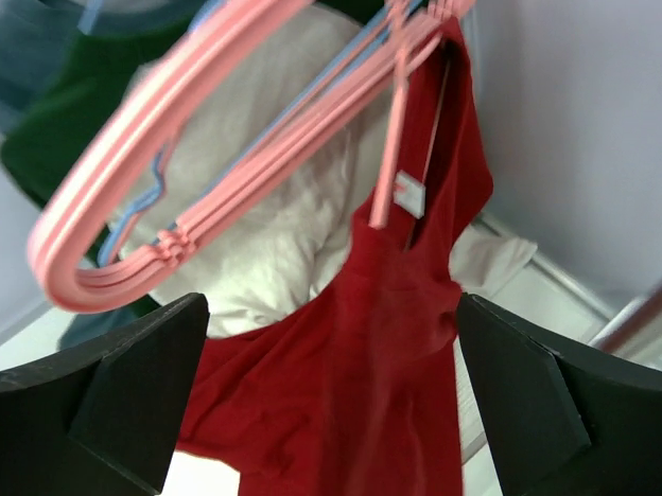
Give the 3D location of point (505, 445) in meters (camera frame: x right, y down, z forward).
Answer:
(0.045, 0.051, 0.108)

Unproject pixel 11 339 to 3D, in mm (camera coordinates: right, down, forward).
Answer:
(-460, 132, 593)

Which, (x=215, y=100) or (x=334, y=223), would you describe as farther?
(x=334, y=223)

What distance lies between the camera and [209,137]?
38.2 cm

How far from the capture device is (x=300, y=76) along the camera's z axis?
379 millimetres

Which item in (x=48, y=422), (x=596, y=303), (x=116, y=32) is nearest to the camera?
(x=48, y=422)

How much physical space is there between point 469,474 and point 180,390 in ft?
1.23

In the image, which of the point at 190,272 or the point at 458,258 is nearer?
the point at 190,272

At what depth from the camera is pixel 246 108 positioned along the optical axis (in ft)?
1.25

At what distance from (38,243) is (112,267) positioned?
2.08 inches

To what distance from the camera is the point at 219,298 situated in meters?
0.47

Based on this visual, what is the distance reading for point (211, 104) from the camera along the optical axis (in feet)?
1.20

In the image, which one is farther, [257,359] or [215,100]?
[257,359]

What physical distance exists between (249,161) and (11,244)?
1.440 ft

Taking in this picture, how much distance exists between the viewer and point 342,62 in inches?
13.04

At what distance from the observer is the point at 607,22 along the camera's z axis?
309 millimetres

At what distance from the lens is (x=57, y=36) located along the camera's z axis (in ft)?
1.20

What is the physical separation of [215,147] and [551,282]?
16.07 inches

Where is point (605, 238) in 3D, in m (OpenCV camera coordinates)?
(0.300, -0.010, 0.454)

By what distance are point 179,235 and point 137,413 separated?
7.30 inches

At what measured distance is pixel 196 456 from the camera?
0.46 metres

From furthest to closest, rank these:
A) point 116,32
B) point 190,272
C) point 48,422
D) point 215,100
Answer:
1. point 190,272
2. point 215,100
3. point 116,32
4. point 48,422

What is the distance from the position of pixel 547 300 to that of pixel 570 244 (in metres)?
0.08
